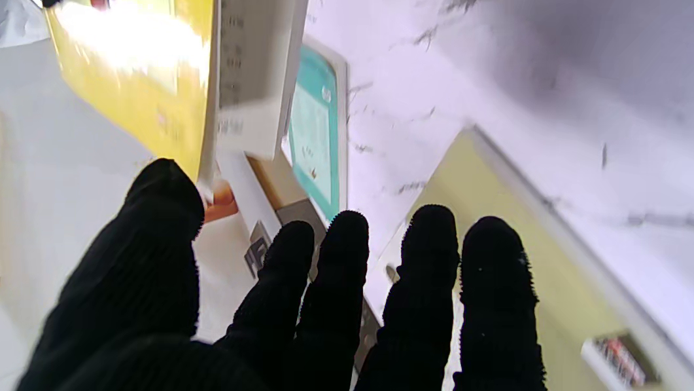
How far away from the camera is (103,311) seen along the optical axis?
0.187ft

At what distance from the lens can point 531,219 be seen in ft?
0.598

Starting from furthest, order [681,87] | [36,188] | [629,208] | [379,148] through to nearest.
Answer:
1. [36,188]
2. [379,148]
3. [629,208]
4. [681,87]

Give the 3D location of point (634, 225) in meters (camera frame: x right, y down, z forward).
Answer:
(0.113, 0.012, 0.151)

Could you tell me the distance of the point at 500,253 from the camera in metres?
0.116

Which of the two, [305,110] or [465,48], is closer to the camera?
[465,48]

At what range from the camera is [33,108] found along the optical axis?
2.548 ft

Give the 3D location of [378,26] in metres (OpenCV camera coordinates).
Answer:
(0.020, -0.114, 0.247)

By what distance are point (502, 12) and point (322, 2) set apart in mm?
179

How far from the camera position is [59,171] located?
2.250ft

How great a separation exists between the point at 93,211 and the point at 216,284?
0.297 metres

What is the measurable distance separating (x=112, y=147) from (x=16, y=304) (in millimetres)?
355

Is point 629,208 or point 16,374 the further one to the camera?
point 16,374

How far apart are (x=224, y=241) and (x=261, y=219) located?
8.1 centimetres

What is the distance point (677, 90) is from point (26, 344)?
760 mm

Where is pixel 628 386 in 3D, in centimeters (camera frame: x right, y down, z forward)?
(12.1, 8.2, 16.4)

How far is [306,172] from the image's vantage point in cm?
47.6

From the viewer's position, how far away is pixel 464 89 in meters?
0.201

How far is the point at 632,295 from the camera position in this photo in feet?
0.529

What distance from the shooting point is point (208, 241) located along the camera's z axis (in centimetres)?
64.3

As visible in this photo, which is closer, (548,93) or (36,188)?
(548,93)

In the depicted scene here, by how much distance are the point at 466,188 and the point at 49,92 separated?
1031mm

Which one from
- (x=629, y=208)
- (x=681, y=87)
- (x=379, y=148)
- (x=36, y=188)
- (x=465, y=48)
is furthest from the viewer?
(x=36, y=188)
